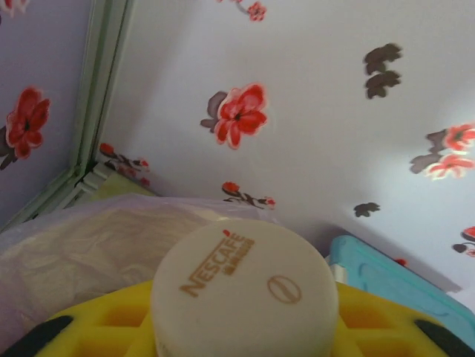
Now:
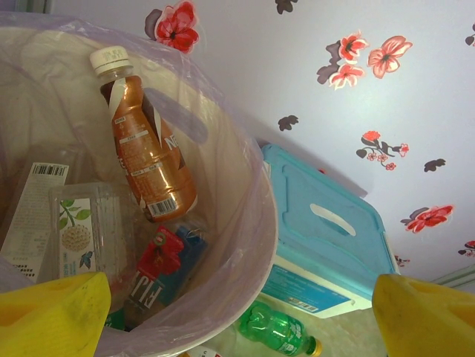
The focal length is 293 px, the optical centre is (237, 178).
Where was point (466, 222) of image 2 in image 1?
out of view
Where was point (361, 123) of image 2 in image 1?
[465, 217]
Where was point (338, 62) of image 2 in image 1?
[440, 152]
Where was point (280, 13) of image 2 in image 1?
[370, 97]
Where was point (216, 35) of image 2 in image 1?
[288, 118]
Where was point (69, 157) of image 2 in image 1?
hidden
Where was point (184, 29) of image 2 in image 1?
[251, 111]
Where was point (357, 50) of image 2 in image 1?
[470, 140]
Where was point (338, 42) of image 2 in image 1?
[444, 130]
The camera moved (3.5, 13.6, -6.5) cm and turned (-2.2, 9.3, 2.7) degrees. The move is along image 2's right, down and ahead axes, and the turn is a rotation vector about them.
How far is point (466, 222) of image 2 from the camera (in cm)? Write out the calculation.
In image 1: out of view, so can't triangulate
Depth by eye ≈ 72.6 cm
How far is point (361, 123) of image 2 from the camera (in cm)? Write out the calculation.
In image 1: (465, 217)
Lens distortion: small
With the camera's turn undone = (465, 217) rotated by (2.2, -9.3, -2.7) degrees = (397, 194)
Disparity in y = 194 − 123 = 71 px
Pixels from centre = 194 − 178 = 16 px
Depth = (focal length × move down − pixels from centre × move ahead) ÷ disparity = (293 × 13.6 − 16 × (-6.5)) ÷ 71 = (3984.8 − (-104)) ÷ 71 = 4088.8 ÷ 71 = 57.6 cm
